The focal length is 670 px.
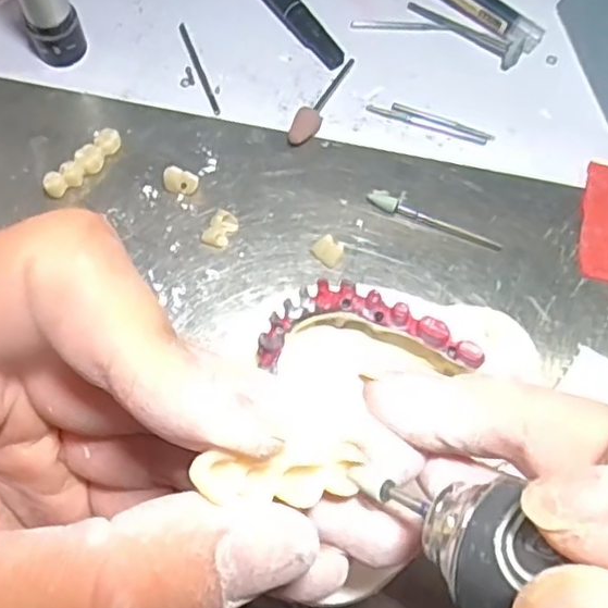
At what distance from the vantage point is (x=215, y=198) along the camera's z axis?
0.23m

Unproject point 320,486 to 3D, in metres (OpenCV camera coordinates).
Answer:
(0.003, 0.031, 0.117)

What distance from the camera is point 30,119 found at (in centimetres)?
23.9

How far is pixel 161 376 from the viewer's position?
0.331ft

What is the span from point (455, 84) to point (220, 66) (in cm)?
8.9

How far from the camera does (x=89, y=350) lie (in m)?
0.10

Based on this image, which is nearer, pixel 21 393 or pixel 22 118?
pixel 21 393

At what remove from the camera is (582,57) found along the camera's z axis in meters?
0.26

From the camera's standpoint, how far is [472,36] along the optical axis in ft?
0.85

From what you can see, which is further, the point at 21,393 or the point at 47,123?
the point at 47,123

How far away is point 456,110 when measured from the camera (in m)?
0.25

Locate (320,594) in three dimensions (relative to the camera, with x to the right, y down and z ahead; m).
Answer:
(0.003, 0.051, 0.123)

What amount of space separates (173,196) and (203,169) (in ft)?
0.05

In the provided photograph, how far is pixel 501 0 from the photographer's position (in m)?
0.25

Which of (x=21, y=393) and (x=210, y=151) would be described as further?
(x=210, y=151)

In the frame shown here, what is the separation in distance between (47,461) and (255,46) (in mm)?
180

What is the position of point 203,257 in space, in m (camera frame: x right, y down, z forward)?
(-0.034, -0.016, 0.225)

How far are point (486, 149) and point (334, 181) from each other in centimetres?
5.6

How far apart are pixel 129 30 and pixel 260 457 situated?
0.687ft

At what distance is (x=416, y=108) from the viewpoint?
25.0cm
